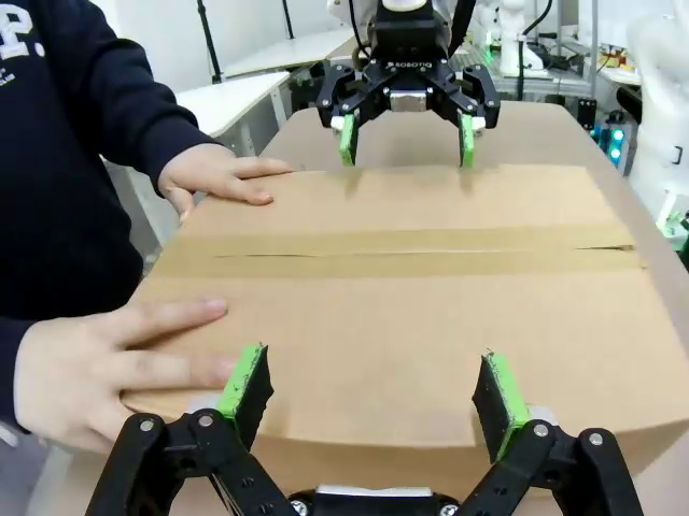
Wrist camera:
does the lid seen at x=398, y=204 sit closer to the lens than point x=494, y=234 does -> no
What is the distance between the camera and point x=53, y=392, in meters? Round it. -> about 0.17 meters
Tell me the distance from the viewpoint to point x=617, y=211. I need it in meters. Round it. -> about 0.39 meters
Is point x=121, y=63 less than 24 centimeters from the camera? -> no
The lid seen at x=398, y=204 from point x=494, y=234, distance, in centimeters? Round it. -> about 8 centimeters
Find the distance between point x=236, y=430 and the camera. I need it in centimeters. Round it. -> about 10 centimeters
